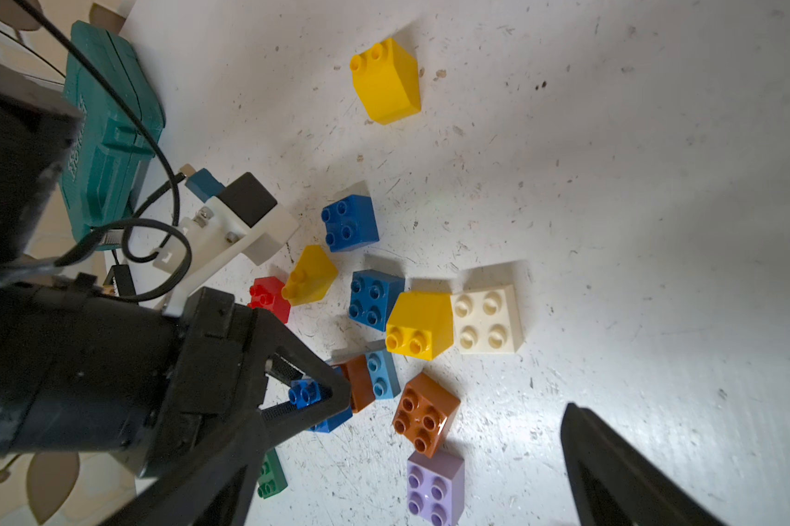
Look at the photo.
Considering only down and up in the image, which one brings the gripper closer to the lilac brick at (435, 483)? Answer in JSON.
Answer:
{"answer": "down"}
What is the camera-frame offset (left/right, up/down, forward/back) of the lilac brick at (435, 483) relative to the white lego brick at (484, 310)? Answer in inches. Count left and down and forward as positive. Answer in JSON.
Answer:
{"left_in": 1, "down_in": 4, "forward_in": 1}
